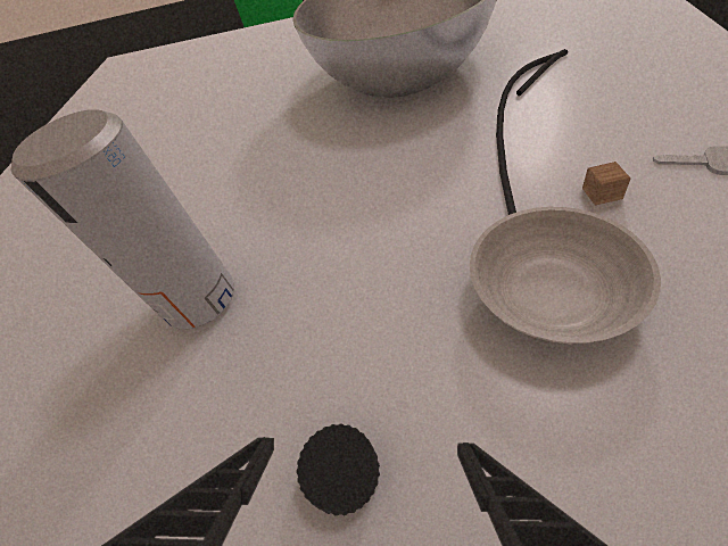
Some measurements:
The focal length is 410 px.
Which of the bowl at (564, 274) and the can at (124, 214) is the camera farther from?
The bowl.
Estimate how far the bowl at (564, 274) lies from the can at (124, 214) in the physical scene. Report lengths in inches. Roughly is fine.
10 inches.
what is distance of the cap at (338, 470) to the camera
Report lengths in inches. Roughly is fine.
8 inches.
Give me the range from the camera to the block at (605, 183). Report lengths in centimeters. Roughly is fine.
27 centimeters.
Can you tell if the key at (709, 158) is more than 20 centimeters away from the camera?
Yes.
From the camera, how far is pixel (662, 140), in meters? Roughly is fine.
0.31 meters.
